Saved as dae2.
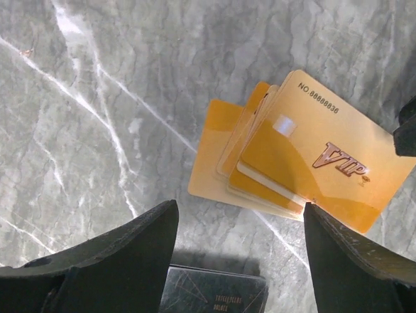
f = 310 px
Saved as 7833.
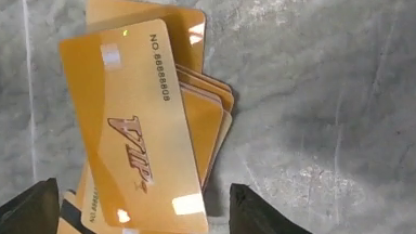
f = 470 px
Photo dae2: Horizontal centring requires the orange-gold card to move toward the left.
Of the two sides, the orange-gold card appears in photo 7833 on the left.
